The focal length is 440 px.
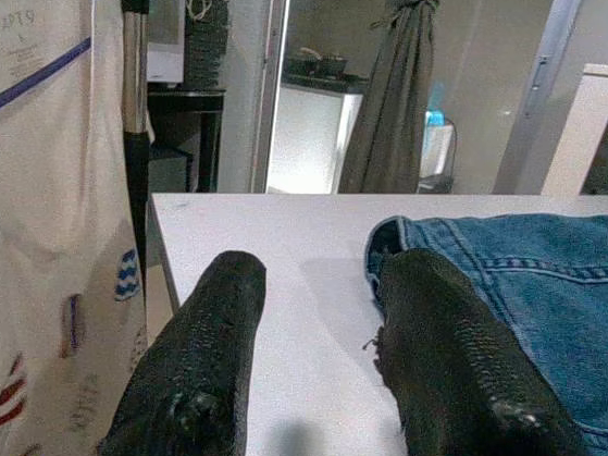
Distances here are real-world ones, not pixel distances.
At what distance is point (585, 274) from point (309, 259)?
0.476 feet

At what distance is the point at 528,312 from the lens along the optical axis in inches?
7.63

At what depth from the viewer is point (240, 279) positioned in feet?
0.278

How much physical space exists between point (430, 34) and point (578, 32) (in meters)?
0.353

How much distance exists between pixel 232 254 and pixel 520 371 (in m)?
0.059

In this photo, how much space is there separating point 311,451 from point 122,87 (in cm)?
43.1

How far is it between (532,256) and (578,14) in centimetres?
118.4

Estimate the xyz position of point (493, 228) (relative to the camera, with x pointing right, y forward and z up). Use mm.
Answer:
(100, 237, 0)

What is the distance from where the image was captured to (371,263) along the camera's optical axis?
0.251 meters

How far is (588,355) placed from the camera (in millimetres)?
185

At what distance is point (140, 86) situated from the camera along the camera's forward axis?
484 millimetres

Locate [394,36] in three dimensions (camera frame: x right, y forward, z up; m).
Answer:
(0.245, 1.204, 0.524)

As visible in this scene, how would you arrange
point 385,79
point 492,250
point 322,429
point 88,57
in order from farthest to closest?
point 385,79, point 88,57, point 492,250, point 322,429

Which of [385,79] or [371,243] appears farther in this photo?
[385,79]

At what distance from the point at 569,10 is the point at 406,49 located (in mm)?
397

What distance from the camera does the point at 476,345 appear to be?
6.6 cm

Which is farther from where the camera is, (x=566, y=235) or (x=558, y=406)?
(x=566, y=235)

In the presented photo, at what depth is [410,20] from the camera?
3.921ft

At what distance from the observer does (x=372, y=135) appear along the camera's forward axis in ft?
4.182

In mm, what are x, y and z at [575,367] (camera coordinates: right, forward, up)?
(109, 181, -56)

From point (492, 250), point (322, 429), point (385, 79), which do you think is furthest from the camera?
point (385, 79)

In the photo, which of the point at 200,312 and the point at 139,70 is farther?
the point at 139,70

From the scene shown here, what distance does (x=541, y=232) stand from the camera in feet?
0.786
